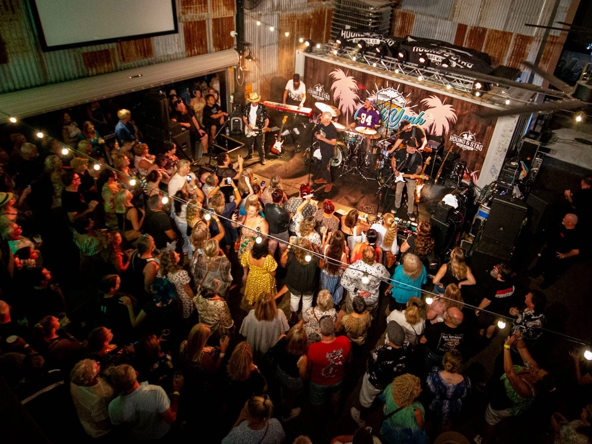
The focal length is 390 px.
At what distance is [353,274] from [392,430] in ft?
5.74

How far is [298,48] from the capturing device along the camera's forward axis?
1123cm

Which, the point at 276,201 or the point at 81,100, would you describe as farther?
the point at 81,100

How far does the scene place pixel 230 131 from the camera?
9547 millimetres

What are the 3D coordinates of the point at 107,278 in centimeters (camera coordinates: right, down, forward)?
(-197, 59, 405)

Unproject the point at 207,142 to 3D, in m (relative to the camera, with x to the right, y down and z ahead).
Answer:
(-2.18, -1.96, 9.59)

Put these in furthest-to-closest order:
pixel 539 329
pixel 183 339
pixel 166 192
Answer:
pixel 166 192, pixel 183 339, pixel 539 329

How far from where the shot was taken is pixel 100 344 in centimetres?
361

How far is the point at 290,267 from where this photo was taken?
4840mm

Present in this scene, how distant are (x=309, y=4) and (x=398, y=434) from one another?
11993 mm

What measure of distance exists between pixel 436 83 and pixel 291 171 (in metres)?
4.03

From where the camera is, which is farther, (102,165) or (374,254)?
(102,165)

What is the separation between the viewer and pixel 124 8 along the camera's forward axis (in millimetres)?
7652

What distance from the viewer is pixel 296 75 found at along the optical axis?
10602mm

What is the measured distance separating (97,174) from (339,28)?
10.2 meters

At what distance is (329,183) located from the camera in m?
9.02

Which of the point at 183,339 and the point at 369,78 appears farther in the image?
the point at 369,78

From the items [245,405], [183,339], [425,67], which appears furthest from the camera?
[425,67]

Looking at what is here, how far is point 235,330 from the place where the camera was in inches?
207

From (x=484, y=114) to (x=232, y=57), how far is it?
8244 mm

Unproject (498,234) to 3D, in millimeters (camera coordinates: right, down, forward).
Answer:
(2985, 183, 5715)

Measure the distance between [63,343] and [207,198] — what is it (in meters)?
2.98

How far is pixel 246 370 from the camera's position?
11.5ft
